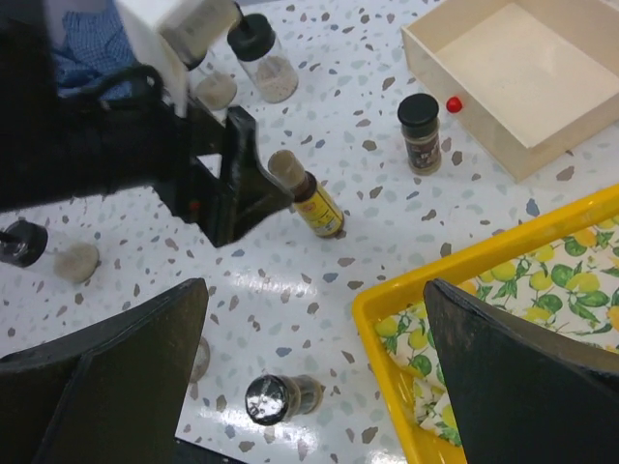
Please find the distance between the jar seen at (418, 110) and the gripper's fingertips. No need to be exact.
approximately 29 cm

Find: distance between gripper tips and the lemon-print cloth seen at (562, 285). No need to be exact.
approximately 31 cm

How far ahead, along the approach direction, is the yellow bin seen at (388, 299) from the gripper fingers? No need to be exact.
approximately 11 cm

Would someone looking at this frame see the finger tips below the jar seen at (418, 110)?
yes

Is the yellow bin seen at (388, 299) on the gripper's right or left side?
right

